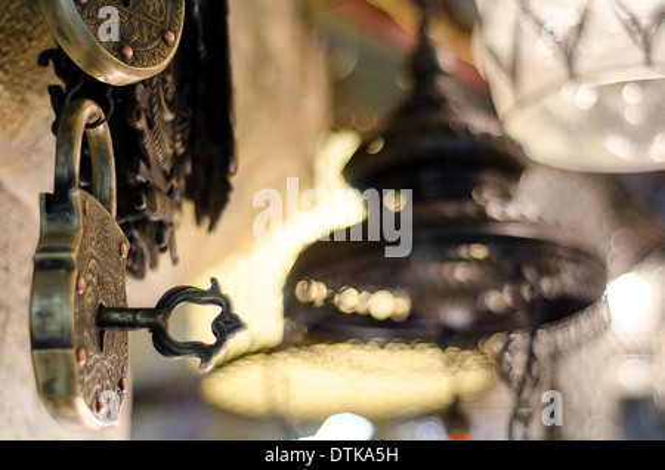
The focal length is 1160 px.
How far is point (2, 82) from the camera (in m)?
0.580
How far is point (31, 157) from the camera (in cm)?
62.7
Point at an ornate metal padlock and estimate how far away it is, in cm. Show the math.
Position in the image: (96, 288)
Opposite edges: (76, 102), (108, 424)
Apparent size = sqrt((108 - 76)^2 + (424 - 102)^2) = 324 px
Physical size ≈ 14.5 cm
Distance = focal length * physical size / apparent size = 1160 * 14.5 / 324 = 51.9 cm
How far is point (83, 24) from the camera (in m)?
0.531
